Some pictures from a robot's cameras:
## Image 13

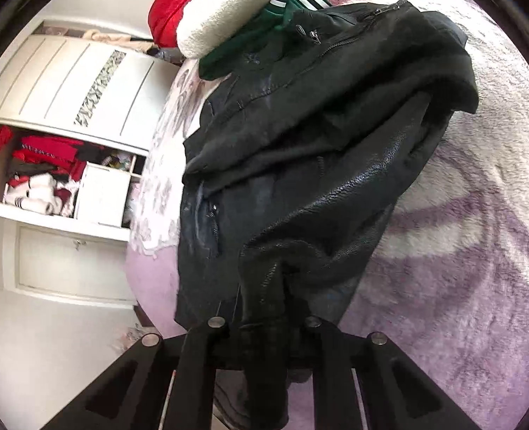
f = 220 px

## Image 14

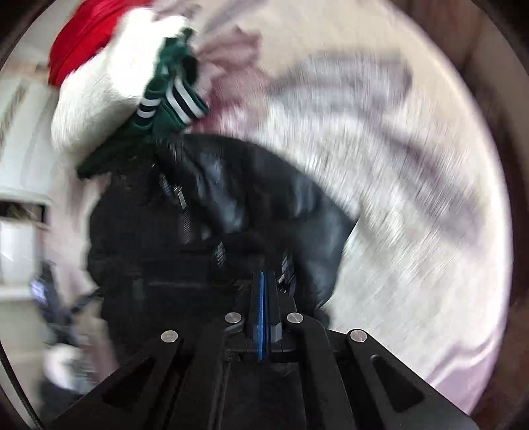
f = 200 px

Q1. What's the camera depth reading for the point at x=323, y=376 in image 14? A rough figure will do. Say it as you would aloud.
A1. forty-three millimetres

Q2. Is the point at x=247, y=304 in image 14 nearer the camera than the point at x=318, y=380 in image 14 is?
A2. no

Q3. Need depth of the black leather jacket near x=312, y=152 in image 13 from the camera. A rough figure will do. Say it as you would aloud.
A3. one hundred eighty millimetres

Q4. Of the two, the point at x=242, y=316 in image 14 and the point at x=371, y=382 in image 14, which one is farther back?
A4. the point at x=242, y=316 in image 14

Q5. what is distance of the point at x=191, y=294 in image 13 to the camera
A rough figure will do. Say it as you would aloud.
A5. two hundred ninety-eight millimetres

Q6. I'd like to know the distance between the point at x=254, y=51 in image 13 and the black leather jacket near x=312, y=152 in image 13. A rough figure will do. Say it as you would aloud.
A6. two hundred sixty-eight millimetres

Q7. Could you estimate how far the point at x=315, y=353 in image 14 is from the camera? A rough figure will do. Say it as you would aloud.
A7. fifty-two millimetres

